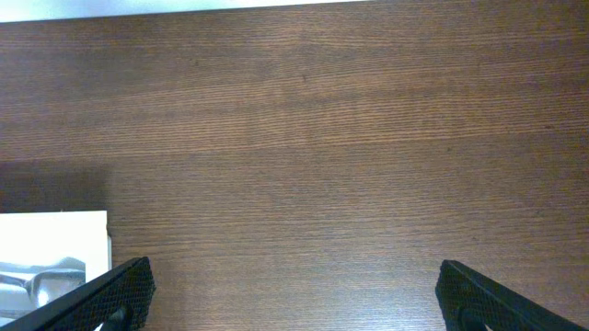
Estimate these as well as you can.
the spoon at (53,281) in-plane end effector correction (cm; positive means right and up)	(-22.7, -14.7)
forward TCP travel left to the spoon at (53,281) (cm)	13.5
